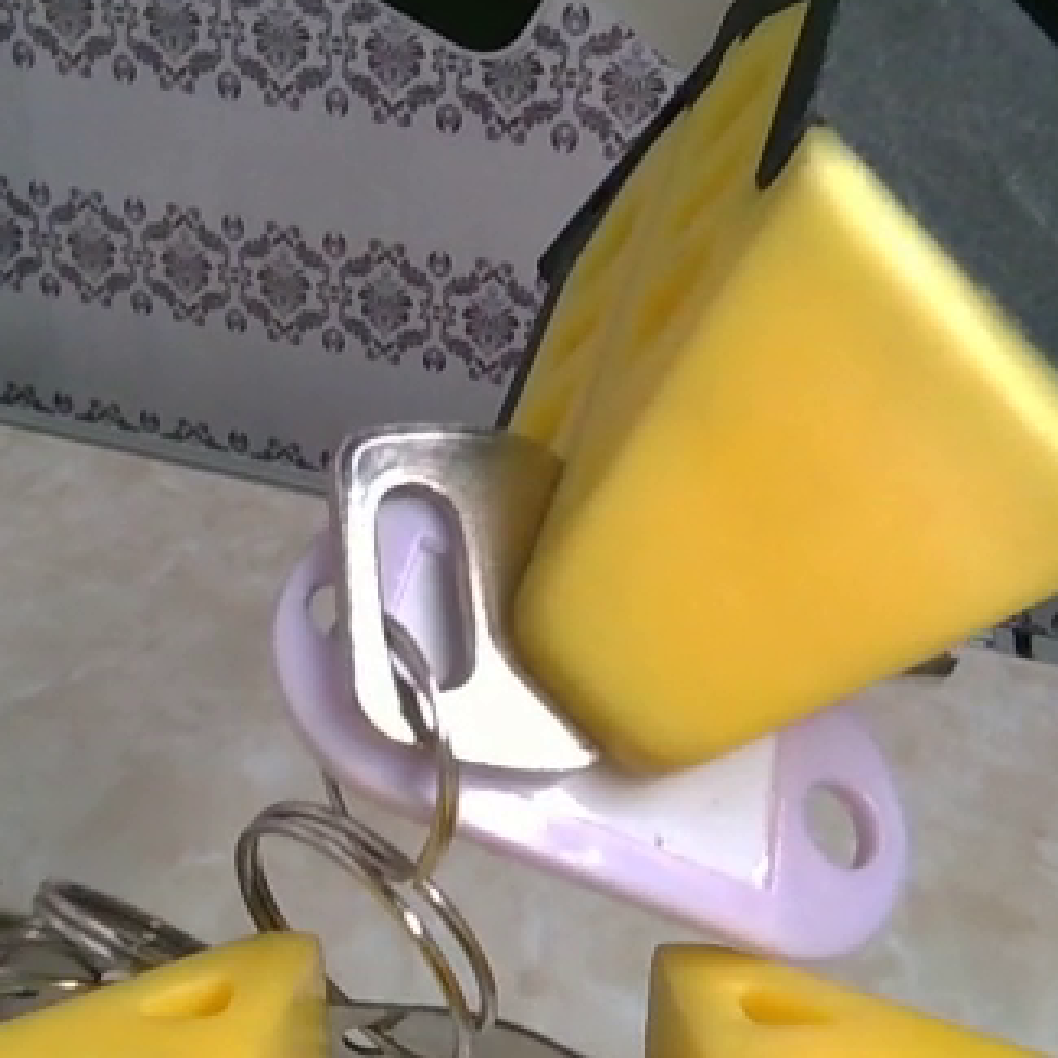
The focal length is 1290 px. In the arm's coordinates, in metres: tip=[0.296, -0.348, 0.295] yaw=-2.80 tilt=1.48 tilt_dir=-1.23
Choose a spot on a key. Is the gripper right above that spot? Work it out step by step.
Key: at (431, 558)
Going straight down, the gripper lands at: (490, 1002)
Gap right in the image ≈ -0.006 m
Gap up in the image ≈ 0.009 m
Image right, in the arm's axes = (cos(yaw), sin(yaw)) = (cos(-2.80), sin(-2.80)) = (-0.942, -0.335)
Image up, in the arm's axes = (-sin(yaw), cos(yaw)) = (0.335, -0.942)
Move = gap right · image right + gap up · image up = -0.006 · (-0.942, -0.335) + 0.009 · (0.335, -0.942) = (0.009, -0.006) m
Goal = tip + move = (0.296, -0.348) + (0.009, -0.006) = (0.305, -0.354) m
Distance to move = √(0.009² + (-0.006)²) = 0.011 m
Lined up (within 0.02 m)? 0.011 < 0.02, so yes
